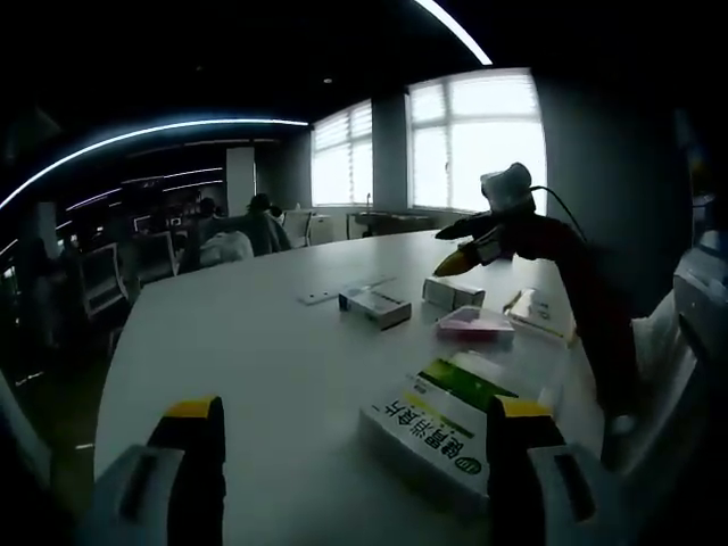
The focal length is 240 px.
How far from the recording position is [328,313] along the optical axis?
18.84 inches

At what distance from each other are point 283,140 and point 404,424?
6.74 metres

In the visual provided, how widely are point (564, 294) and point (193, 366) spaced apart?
922mm

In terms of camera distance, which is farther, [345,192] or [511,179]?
[345,192]

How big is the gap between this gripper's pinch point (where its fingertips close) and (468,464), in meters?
0.10

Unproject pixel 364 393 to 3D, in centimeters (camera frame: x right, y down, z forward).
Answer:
(0.6, 12.4, 27.3)

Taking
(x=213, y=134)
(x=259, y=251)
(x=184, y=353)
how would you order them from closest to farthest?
1. (x=184, y=353)
2. (x=259, y=251)
3. (x=213, y=134)

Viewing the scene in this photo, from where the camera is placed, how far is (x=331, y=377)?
0.30 m

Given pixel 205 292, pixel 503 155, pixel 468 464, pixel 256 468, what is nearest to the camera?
pixel 468 464

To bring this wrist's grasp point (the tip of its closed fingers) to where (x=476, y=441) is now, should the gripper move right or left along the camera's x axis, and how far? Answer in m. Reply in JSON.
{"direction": "right", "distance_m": 0.087}

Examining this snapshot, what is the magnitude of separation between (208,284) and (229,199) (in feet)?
18.84

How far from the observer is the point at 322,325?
0.43 meters

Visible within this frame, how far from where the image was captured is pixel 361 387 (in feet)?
0.93

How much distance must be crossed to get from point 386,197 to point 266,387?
3.43 m

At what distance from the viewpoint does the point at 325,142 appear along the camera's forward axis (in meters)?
4.09

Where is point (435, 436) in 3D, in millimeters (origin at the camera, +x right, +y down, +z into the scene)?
(54, 105, 145)

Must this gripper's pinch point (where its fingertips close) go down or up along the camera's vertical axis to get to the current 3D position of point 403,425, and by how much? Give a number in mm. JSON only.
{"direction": "down", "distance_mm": 50}

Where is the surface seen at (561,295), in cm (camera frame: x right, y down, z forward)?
(59.0, 1.4, 52.4)

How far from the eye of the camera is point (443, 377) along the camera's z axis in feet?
0.81

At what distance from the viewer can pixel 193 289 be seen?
616 mm

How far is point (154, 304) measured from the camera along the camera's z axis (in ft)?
1.68

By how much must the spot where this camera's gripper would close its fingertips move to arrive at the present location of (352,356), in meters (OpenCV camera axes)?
(-0.009, 0.046, 0.219)

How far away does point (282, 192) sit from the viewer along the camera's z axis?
563.0 centimetres

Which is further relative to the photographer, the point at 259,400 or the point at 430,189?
the point at 430,189

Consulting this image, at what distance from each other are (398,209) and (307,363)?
320.6 cm

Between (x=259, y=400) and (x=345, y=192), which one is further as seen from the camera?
(x=345, y=192)

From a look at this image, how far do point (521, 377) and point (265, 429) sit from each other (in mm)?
336
